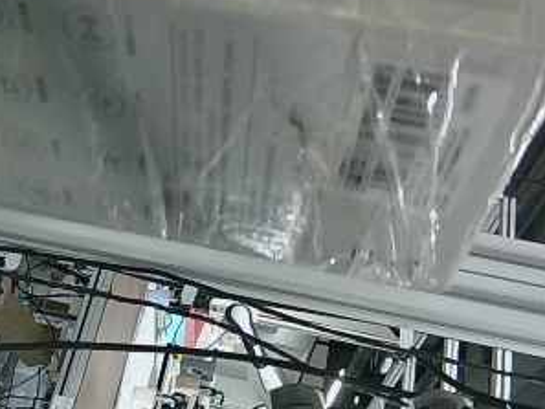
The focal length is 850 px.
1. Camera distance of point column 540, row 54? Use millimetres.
147
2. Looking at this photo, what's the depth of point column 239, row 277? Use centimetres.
48.8
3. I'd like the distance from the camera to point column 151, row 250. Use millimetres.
486
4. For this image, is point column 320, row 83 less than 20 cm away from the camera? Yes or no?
Yes
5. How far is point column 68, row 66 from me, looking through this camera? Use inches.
6.8
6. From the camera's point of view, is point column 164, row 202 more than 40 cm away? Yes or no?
No
